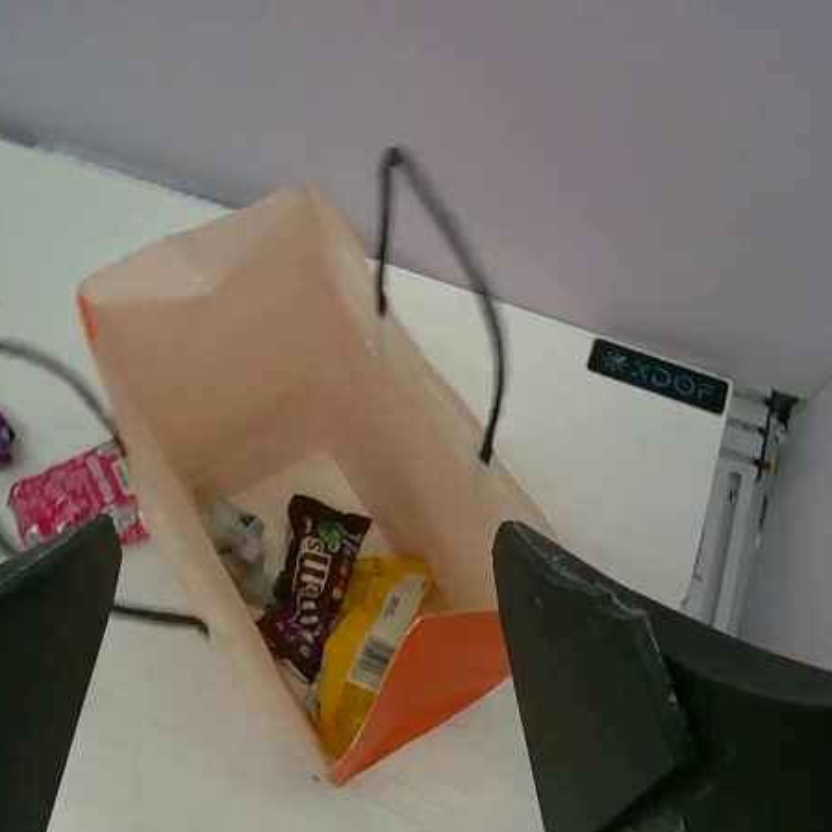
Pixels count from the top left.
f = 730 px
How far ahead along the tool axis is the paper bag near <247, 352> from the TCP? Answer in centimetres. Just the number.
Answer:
19.4
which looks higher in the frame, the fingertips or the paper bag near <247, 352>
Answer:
the paper bag near <247, 352>
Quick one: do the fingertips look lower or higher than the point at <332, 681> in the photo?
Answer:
higher
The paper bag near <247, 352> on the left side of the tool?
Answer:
yes
